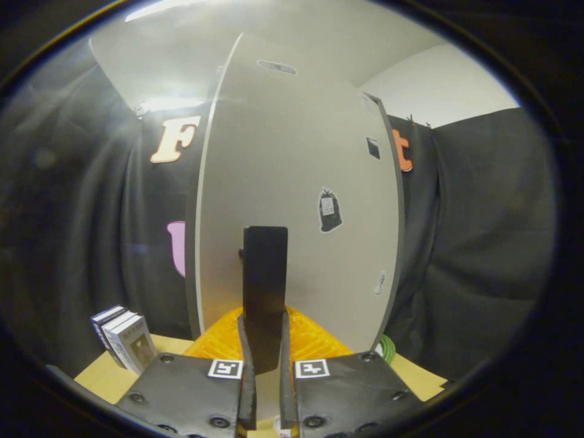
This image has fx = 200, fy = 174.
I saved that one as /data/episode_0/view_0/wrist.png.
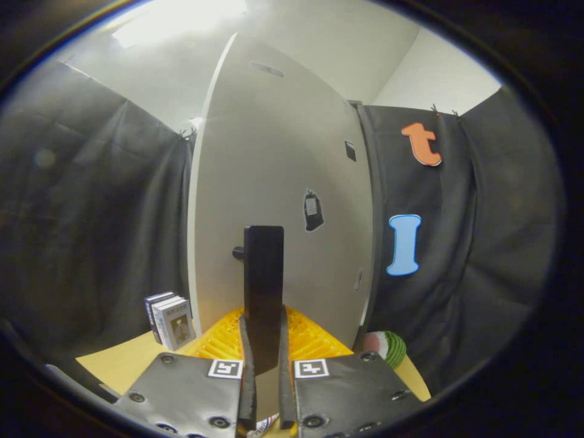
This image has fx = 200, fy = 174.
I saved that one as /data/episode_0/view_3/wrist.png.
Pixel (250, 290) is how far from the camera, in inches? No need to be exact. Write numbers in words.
Four inches
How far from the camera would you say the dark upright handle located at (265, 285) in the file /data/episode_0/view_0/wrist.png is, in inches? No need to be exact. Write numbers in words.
Five inches
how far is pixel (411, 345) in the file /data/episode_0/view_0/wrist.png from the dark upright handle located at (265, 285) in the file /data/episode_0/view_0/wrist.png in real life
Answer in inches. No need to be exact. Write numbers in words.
Forty-seven inches
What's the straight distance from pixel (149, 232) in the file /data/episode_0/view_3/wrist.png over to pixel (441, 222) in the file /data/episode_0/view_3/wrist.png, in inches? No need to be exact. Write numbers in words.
Fifty-three inches
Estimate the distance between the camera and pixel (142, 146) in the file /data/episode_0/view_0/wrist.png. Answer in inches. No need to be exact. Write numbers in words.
Twenty-seven inches
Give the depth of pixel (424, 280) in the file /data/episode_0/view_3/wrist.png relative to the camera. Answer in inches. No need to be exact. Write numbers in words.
Twenty-eight inches
